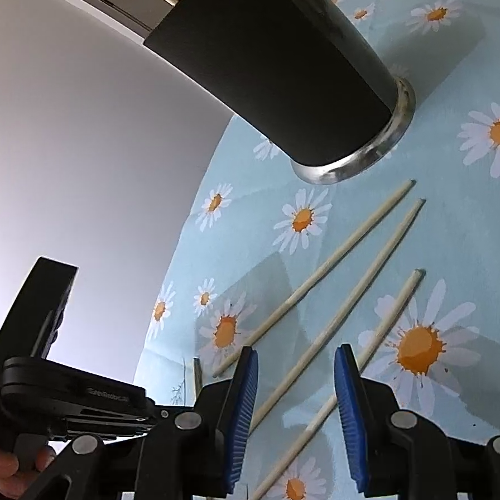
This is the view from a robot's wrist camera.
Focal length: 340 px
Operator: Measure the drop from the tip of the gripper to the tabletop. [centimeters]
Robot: 5.5
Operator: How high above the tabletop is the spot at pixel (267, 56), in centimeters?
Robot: 10.1
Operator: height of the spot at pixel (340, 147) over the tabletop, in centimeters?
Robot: 1.9
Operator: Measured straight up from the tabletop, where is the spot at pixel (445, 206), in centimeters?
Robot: 0.0
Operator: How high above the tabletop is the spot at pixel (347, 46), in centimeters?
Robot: 6.9
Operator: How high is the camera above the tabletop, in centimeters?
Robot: 15.4
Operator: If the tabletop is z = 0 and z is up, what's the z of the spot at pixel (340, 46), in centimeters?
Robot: 7.3
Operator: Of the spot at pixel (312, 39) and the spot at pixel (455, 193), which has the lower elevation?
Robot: spot at pixel (455, 193)
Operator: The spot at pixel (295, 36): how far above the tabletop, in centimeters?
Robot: 9.9
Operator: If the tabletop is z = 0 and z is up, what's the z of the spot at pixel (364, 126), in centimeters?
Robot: 2.1
